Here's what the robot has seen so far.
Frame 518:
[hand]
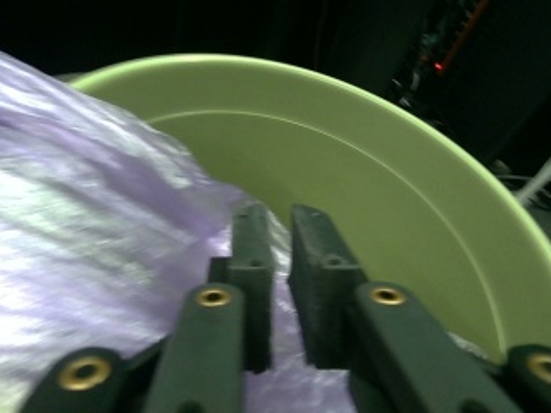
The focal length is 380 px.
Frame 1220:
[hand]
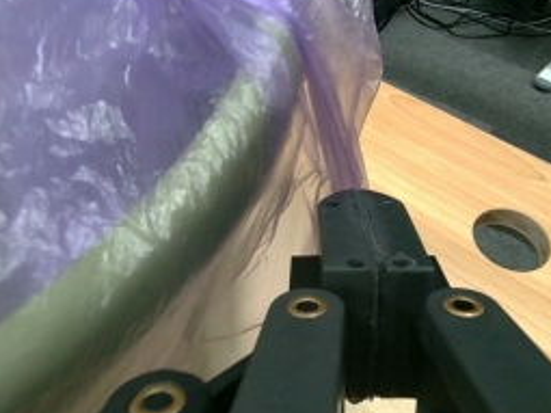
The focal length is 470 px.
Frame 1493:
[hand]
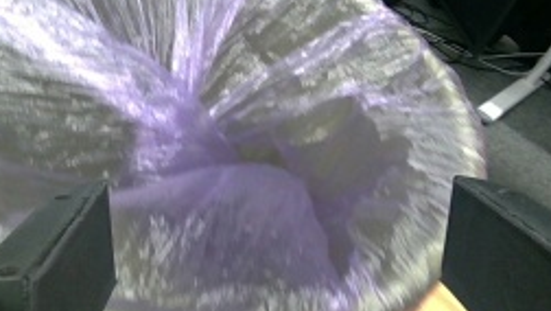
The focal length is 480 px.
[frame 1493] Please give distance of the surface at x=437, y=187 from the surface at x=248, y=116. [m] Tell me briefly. Around 0.087 metres.
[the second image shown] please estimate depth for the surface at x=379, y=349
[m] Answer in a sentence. It's roughly 0.082 metres from the lens.
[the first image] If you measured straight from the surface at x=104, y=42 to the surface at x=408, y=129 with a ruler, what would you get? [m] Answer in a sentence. That's roughly 1.355 metres.
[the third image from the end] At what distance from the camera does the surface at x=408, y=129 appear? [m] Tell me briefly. Roughly 0.209 metres from the viewpoint.
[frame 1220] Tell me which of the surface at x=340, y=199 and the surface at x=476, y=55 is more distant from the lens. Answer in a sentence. The surface at x=476, y=55 is further away.
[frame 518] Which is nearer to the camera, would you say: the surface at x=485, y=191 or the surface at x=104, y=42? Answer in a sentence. The surface at x=485, y=191 is closest.
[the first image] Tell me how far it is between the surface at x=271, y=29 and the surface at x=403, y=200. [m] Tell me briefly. Roughly 1.464 metres.
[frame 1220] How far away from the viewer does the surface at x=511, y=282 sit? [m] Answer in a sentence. It's about 0.272 metres away.
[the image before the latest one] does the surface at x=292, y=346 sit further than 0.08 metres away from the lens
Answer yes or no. no
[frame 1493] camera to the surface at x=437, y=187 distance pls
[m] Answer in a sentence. I'd estimate 0.179 metres.
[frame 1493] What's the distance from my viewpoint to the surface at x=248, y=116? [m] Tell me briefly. Around 0.218 metres.
